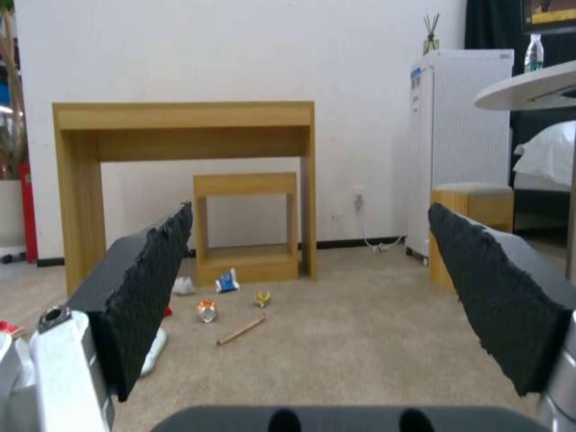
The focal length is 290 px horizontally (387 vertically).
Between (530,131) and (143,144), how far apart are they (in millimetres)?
3165

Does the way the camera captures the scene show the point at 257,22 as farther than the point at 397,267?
Yes

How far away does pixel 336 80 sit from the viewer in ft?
7.44

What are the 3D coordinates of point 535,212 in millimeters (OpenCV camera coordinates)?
(2014, -24, 2308)

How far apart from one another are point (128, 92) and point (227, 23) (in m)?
0.82

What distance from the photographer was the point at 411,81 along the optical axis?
1.96 meters

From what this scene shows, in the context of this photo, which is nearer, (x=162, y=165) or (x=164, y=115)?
(x=164, y=115)

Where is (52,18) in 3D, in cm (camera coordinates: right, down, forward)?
(-164.7, -103.9, 199.6)

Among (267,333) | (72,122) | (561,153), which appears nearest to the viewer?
(267,333)

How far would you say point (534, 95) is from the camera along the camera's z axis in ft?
3.80

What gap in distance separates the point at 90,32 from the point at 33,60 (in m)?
0.40

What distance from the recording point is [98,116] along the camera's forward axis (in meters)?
1.47

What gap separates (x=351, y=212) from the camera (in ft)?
7.71

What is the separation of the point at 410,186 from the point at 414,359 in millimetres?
1251

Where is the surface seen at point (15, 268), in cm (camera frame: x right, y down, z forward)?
(-195.3, 27.9, 204.5)

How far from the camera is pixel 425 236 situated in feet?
6.08

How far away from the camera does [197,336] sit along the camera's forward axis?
3.720 ft

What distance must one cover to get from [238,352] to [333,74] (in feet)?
5.92

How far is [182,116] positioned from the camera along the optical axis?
1532 mm

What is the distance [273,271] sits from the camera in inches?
65.84

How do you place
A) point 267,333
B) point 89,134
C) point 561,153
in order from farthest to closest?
point 561,153
point 89,134
point 267,333

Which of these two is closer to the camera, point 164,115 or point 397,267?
point 164,115

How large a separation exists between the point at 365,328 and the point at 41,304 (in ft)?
5.29
